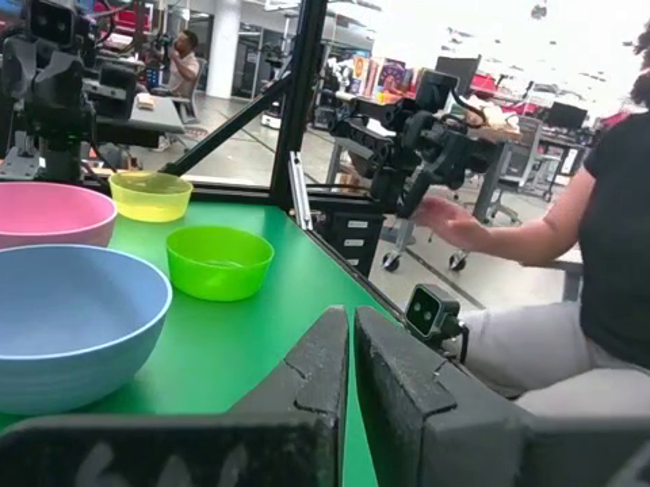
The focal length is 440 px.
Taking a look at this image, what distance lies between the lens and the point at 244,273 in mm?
443

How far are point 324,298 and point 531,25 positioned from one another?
14.625 ft

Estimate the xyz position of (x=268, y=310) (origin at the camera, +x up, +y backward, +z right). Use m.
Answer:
(-0.071, -0.464, -0.060)

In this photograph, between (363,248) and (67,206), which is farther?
(363,248)

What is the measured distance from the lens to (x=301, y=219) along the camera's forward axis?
0.765m

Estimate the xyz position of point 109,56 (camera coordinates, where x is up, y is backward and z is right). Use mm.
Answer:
(226, -518, -261)

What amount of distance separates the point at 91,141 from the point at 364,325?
701mm

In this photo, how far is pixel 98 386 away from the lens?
0.845 feet

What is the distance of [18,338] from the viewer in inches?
12.64

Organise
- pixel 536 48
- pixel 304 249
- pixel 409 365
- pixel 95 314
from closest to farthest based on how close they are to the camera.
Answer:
1. pixel 409 365
2. pixel 95 314
3. pixel 304 249
4. pixel 536 48

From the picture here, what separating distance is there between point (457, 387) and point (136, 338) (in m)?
0.240

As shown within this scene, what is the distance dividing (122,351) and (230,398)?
106mm

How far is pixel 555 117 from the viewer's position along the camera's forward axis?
3.917m

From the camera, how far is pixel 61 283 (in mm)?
344

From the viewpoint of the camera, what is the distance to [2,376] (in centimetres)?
22.3

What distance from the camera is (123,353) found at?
10.19 inches

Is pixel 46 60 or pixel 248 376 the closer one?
pixel 248 376
